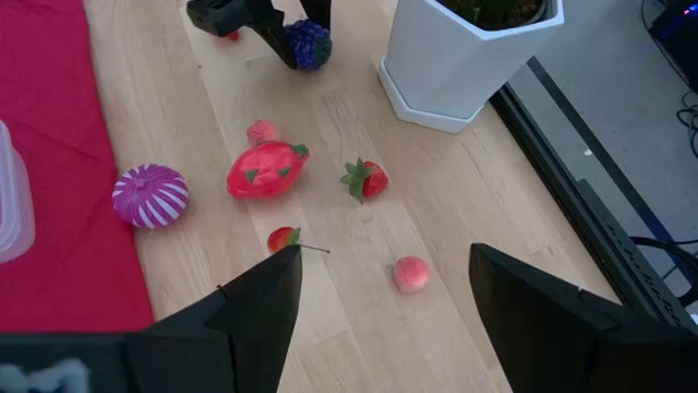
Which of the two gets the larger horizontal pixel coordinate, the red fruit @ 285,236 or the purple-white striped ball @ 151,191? The red fruit.
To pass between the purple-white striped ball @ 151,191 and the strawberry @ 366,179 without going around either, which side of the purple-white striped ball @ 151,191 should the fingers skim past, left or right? Right.
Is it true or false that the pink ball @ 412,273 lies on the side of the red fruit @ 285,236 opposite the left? True.
